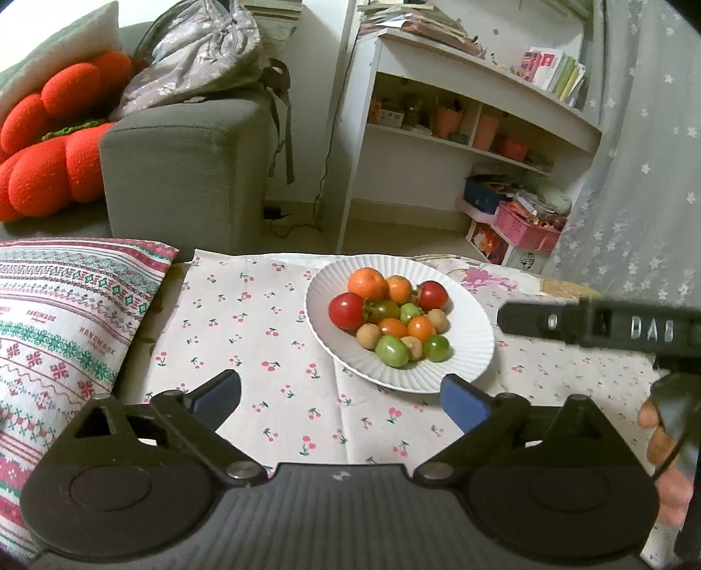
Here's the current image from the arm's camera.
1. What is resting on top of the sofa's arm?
A patterned backpack is resting on the sofa's arm.
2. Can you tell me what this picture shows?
A black gripper faces a white plate of small colourful fruit-like items on a cherry-print cloth, with a sofa, shelves and a curtain in the room behind.
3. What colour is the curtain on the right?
The curtain is grey with a pale star pattern.
4. what is distance between the cherry-print cloth located at (262, 333) and point (399, 183)
About 46 inches apart.
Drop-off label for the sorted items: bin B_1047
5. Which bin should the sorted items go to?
The sorted items should go to bin B_1047.
